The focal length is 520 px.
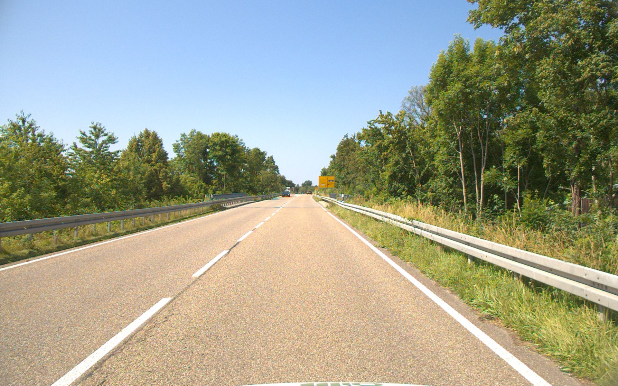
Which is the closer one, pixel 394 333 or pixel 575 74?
pixel 394 333

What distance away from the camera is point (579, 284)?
535 cm

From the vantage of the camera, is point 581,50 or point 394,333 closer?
point 394,333

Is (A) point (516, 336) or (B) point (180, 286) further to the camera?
(B) point (180, 286)

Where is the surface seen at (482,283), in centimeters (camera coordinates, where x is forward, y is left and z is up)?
(725, -234, -125)

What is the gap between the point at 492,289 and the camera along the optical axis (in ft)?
22.1

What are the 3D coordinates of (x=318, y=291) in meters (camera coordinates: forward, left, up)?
(7.83, -0.07, -1.46)

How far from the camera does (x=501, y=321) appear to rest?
6.00 metres

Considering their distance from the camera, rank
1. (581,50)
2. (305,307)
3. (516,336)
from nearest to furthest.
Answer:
1. (516,336)
2. (305,307)
3. (581,50)

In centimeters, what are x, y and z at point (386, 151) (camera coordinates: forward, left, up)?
(3733, -521, 260)

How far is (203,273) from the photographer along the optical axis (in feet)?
31.1

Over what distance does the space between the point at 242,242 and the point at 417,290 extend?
26.1ft

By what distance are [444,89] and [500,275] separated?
18316 mm

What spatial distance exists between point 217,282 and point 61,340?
3400mm

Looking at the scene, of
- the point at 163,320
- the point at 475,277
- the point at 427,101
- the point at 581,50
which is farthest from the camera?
the point at 427,101

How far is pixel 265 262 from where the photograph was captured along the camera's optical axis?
10.9 metres

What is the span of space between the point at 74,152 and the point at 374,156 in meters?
23.6

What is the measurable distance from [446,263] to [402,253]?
2904mm

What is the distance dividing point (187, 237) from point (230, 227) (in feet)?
15.8

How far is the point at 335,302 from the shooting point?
712 cm

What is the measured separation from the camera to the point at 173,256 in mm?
11843

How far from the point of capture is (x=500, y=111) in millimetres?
26474

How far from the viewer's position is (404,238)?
12.5 metres
